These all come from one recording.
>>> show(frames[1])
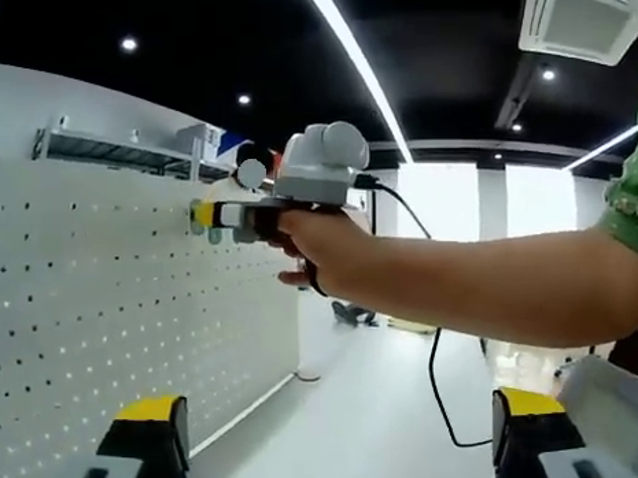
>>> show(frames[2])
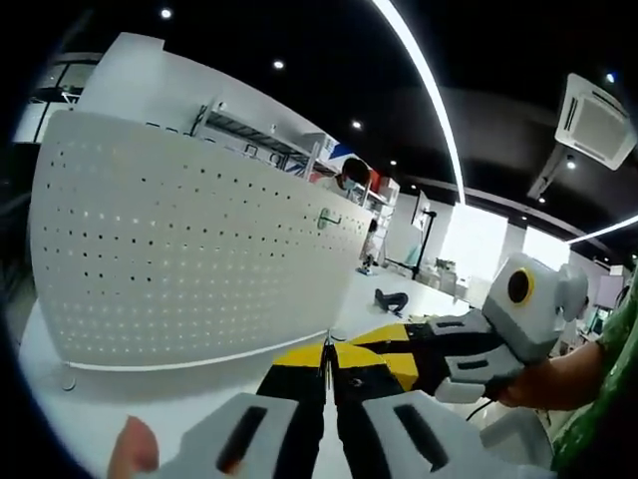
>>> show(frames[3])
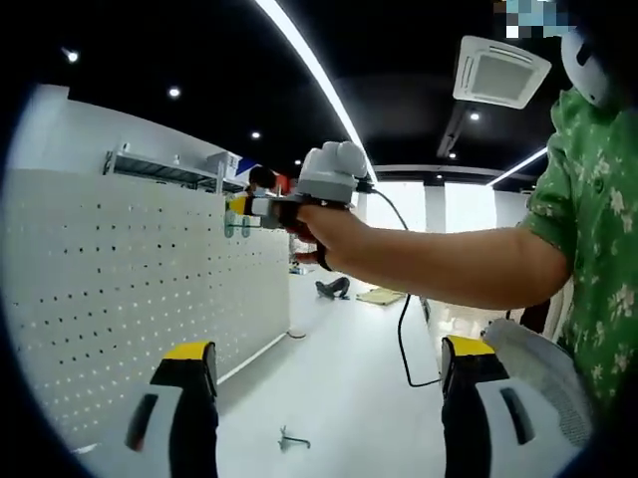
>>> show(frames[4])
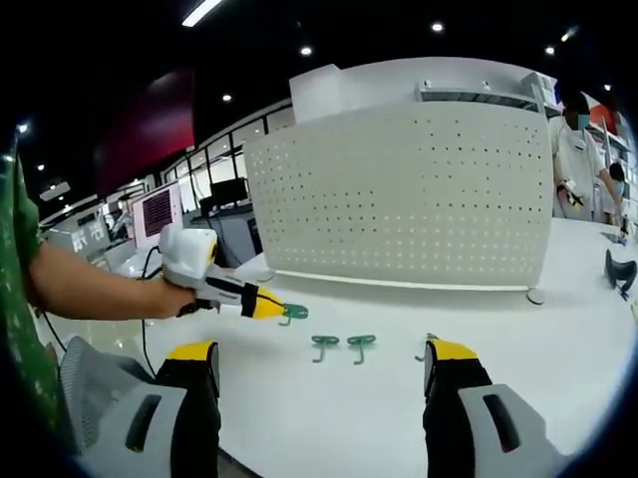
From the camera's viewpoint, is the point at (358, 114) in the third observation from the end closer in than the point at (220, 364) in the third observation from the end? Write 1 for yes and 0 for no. 0
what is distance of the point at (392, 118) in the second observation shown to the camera 282.3 centimetres
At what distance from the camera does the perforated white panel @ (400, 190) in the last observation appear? 36.6 centimetres
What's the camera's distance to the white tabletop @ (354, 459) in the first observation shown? 30.9 centimetres
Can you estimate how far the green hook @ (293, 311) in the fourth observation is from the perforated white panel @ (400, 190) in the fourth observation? 28.4 centimetres
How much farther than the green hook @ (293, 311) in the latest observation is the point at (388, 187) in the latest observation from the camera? 7.2 centimetres
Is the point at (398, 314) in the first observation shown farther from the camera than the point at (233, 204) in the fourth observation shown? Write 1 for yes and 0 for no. 0
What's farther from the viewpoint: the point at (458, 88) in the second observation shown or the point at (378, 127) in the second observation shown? the point at (378, 127) in the second observation shown
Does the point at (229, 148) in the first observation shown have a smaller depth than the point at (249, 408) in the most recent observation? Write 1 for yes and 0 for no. 0
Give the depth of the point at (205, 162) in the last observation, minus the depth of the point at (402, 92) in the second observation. 247.3 centimetres
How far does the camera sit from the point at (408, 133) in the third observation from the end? 313.3 centimetres
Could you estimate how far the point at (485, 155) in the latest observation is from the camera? 26.3 centimetres
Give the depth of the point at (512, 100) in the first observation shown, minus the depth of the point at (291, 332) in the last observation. 252.6 centimetres
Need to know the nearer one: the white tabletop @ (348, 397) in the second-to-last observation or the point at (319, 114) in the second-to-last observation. the white tabletop @ (348, 397) in the second-to-last observation
